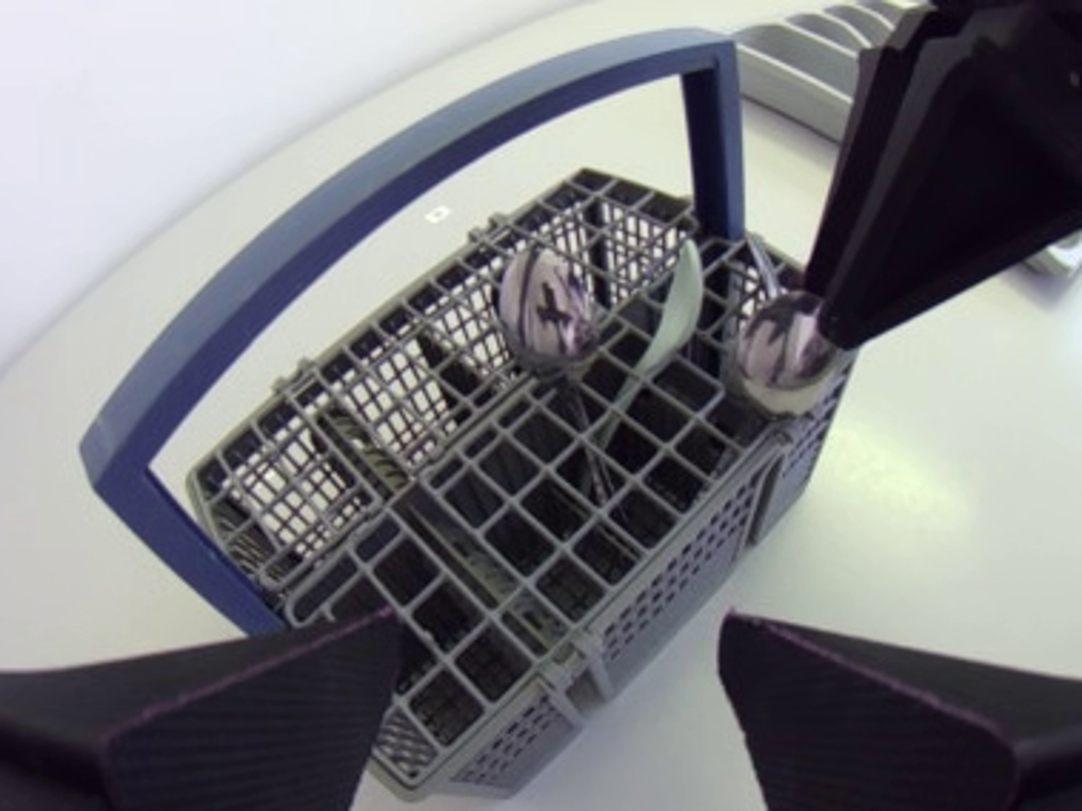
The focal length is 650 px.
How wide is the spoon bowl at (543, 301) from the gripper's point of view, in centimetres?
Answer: The spoon bowl at (543, 301): about 3.0 centimetres.
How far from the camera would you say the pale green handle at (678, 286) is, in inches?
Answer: Somewhere near 7.3 inches.
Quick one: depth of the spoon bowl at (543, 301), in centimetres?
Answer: Approximately 19.1 centimetres.
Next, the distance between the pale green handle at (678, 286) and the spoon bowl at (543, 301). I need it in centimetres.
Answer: That's roughly 4.0 centimetres.
